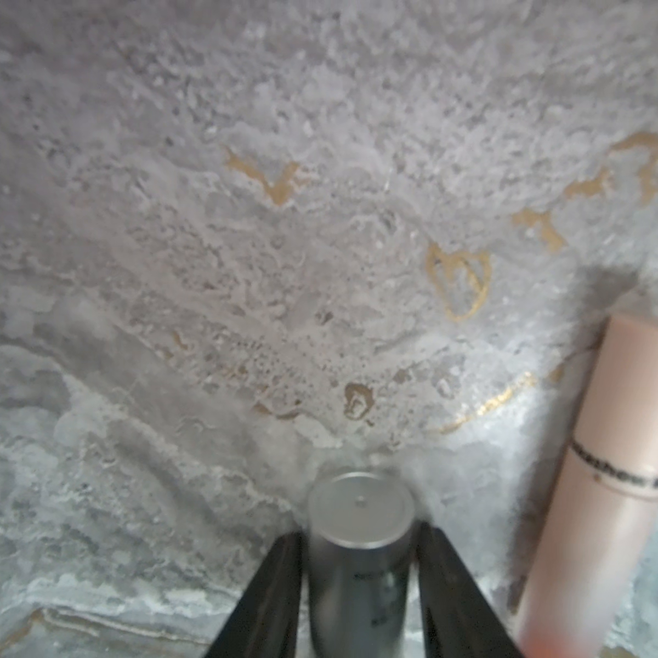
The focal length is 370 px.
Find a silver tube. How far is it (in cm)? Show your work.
Location: (359, 510)
Edge pixels: (308, 564), (409, 566)
Apparent size = sqrt((409 - 308)^2 + (566 - 564)^2) = 101 px
Real size: about 2.3 cm
Depth = focal length * real size / apparent size = 370 * 2.3 / 101 = 8.4 cm
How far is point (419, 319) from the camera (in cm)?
7.9
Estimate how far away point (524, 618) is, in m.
0.094
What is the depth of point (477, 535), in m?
0.095
